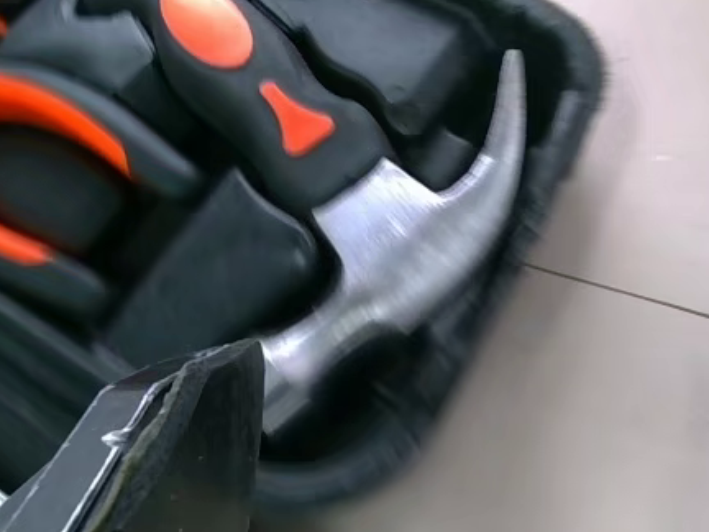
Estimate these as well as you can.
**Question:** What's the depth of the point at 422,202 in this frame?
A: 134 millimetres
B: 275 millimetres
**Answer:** A

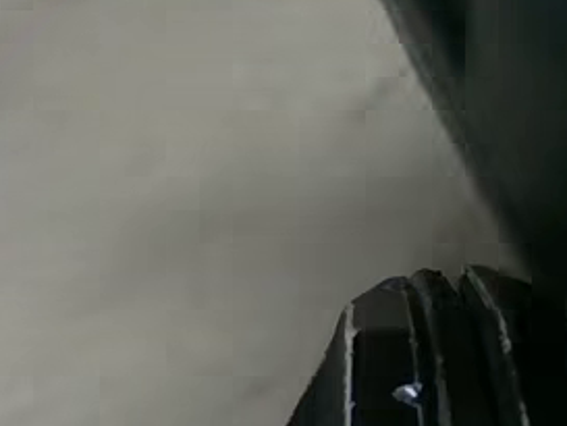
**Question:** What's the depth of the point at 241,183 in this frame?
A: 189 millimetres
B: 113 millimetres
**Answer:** B

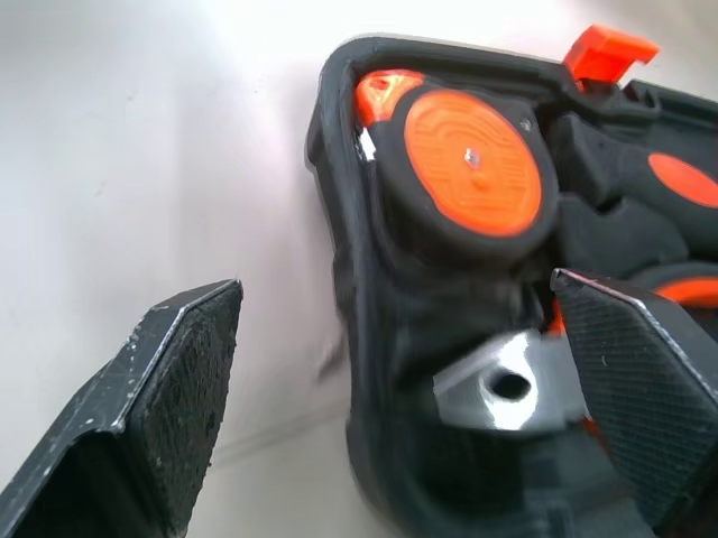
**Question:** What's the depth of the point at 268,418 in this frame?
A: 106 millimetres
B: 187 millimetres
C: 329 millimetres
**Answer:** A

